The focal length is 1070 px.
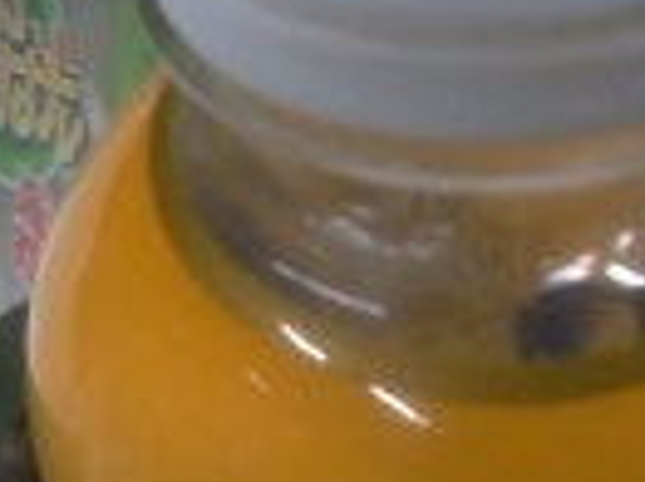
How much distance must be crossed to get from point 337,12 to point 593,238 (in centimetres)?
1.9

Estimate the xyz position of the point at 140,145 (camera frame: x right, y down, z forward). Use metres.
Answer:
(-0.012, -0.006, 0.070)

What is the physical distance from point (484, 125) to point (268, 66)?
0.49 inches

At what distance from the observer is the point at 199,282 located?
0.210 feet

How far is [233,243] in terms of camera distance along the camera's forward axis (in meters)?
0.064

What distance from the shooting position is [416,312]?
6.0 centimetres

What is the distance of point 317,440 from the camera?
59 mm

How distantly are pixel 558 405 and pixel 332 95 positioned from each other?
21mm

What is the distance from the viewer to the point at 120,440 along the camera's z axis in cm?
6.5

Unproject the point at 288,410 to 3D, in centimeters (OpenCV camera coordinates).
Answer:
(-0.2, 1.0, 6.0)

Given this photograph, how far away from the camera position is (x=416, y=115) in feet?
0.192

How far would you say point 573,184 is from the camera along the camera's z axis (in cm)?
5.7

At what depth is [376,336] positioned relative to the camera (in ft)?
0.196

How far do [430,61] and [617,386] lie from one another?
0.020m

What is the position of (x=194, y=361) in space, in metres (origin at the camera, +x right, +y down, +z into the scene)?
(-0.007, 0.007, 0.063)

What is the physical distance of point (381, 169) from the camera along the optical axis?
0.199ft
